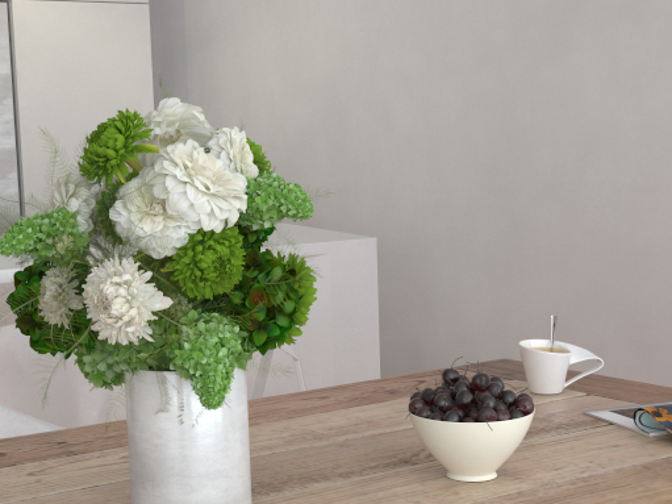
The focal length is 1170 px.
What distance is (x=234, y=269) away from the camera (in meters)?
1.15

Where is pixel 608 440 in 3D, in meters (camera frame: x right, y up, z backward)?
(0.35, -0.24, -1.54)

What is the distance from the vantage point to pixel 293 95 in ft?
15.5

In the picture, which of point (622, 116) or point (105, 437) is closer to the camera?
point (105, 437)

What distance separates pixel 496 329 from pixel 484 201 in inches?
16.3

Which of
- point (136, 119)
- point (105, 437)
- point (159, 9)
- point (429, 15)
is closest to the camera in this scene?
point (136, 119)

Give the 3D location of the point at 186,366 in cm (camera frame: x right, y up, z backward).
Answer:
(-15, -11, -113)

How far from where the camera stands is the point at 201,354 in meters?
1.13

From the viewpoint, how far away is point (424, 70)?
405cm

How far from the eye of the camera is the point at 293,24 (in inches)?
184

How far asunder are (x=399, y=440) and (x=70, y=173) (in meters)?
0.63

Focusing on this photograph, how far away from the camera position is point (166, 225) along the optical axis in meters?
1.11

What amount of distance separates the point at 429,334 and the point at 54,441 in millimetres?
2626

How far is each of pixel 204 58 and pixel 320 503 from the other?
421cm

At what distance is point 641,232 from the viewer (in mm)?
3338

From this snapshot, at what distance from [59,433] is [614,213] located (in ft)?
7.08

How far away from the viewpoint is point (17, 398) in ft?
9.73

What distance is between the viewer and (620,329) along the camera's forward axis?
3422mm

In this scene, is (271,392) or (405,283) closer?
(271,392)

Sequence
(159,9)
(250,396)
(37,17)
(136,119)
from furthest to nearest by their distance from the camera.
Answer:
(159,9) → (37,17) → (250,396) → (136,119)

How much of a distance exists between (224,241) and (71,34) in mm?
4033

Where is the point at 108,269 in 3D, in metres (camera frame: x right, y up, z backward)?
(-0.21, -0.02, -1.07)

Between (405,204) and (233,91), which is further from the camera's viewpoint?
(233,91)
